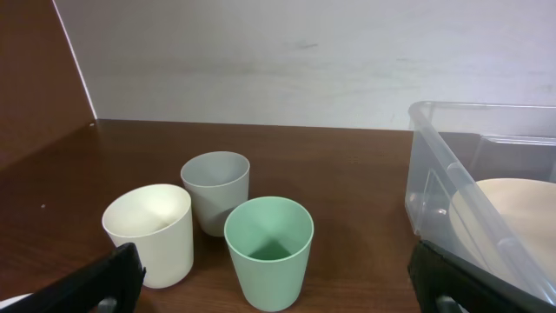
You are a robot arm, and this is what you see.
pixel (226, 272) z distance from camera ... 29.6 centimetres
distance camera to pixel (166, 69) ... 62.0 centimetres
pixel (473, 300) observed depth ... 6.6 centimetres
lens-to-pixel (17, 218) distance ... 37.8 centimetres
pixel (426, 269) ↔ pixel (148, 265) distance ... 24.2 centimetres
